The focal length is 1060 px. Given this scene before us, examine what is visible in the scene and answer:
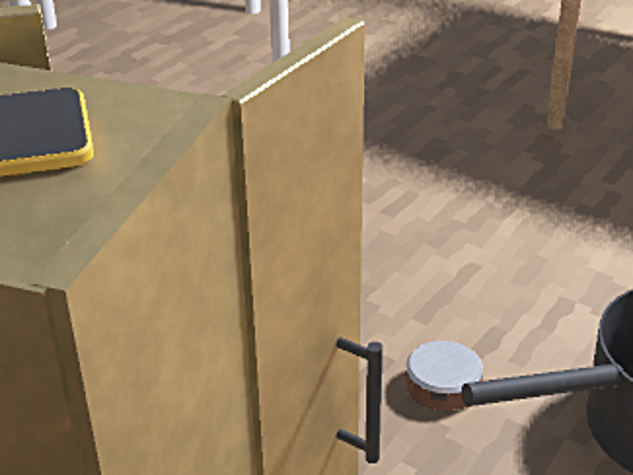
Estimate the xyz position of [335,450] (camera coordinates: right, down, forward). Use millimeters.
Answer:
(15, 164, 805)

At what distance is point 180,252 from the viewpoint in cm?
52.3

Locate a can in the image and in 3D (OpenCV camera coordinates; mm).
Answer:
[441, 374], at (135, 149, 1138)

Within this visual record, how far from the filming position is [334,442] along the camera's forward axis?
0.797 meters

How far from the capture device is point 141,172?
0.493m

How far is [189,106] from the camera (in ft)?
1.794

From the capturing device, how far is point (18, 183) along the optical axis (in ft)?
1.598

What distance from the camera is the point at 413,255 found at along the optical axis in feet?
4.518

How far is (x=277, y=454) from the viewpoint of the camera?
72.0 cm

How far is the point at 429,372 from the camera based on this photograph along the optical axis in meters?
1.141
